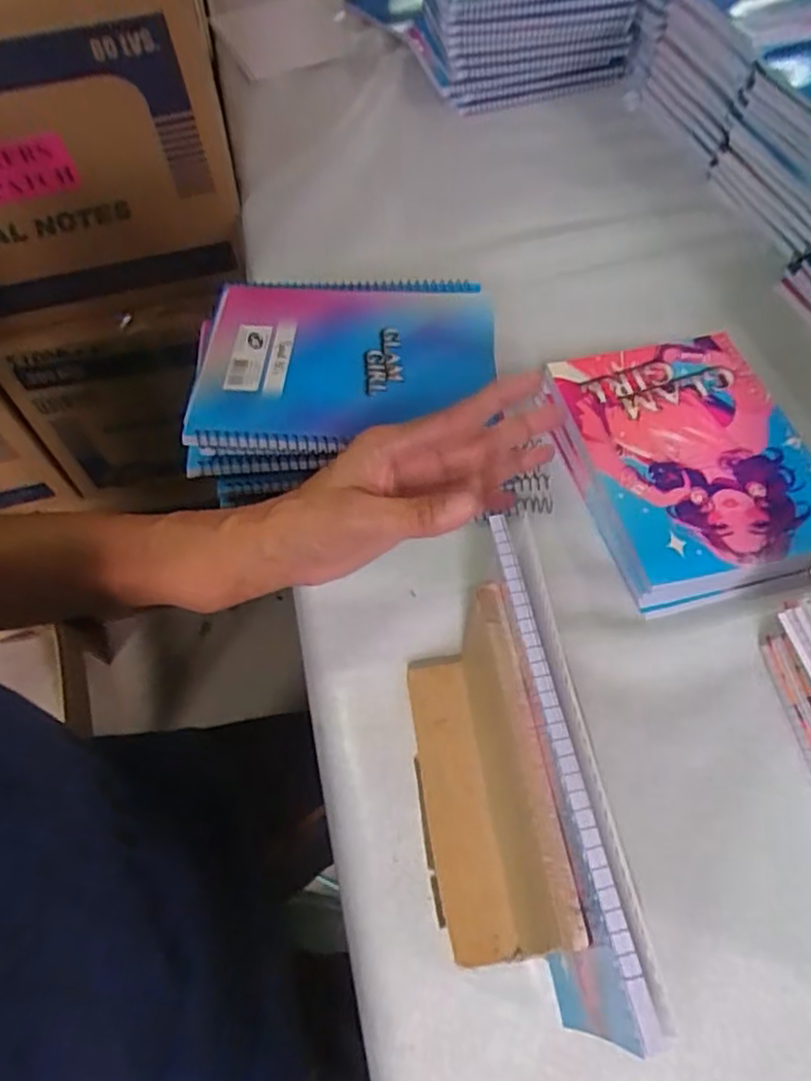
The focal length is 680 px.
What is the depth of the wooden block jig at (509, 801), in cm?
34.6
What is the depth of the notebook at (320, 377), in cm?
46.9
